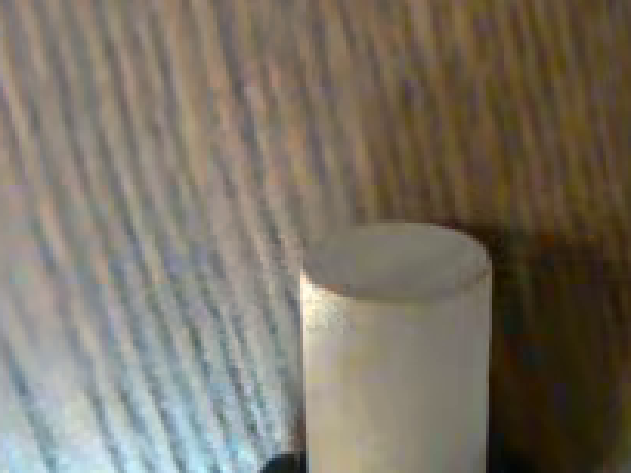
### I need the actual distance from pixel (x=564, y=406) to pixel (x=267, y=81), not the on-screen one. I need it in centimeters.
4.3 cm

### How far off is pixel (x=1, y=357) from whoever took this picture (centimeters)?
10.5 cm

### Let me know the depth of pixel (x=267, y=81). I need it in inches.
3.6 in

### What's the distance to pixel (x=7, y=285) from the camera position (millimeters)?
102 mm

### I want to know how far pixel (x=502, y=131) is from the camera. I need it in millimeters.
90 mm

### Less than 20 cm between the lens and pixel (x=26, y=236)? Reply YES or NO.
YES

